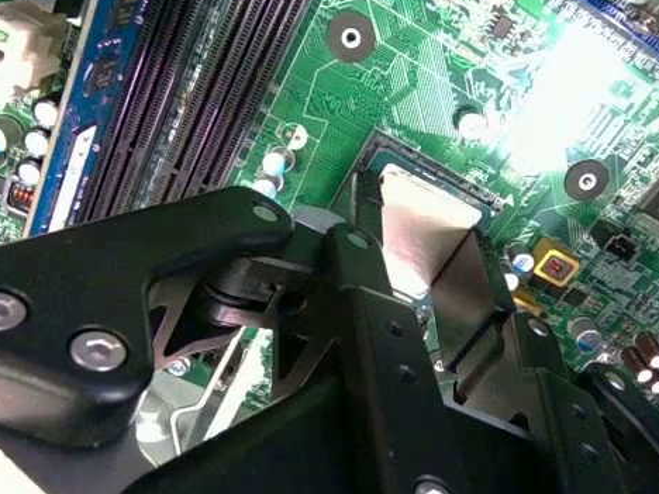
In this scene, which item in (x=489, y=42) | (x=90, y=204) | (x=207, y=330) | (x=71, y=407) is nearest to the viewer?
(x=71, y=407)

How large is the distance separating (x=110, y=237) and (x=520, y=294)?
0.392 ft

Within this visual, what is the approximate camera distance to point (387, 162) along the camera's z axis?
0.15 meters

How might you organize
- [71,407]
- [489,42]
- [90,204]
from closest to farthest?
[71,407] → [489,42] → [90,204]

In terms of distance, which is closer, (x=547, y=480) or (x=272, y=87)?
(x=547, y=480)

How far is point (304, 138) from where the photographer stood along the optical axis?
153mm

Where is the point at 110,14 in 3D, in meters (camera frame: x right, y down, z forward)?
(-0.044, -0.047, 0.117)

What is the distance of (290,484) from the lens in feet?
0.21

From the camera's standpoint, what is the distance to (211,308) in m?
0.11

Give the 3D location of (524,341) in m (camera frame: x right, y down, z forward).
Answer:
(0.041, 0.020, 0.114)

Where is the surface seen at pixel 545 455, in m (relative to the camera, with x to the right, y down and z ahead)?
(0.034, 0.032, 0.083)

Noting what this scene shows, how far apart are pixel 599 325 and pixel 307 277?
112 mm

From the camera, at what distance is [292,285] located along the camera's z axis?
0.11 meters

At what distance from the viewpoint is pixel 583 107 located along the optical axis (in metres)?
0.14

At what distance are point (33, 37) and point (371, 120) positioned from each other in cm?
8.0

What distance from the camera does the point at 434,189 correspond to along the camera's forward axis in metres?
0.15

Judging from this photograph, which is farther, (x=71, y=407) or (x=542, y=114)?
(x=542, y=114)

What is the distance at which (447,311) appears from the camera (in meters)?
0.14

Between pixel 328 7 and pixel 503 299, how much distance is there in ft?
0.27

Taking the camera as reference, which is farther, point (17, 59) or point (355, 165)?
point (355, 165)

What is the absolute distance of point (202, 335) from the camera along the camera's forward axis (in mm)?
108

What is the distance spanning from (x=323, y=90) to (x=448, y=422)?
98 millimetres

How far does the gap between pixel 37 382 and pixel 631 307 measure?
16.6 cm
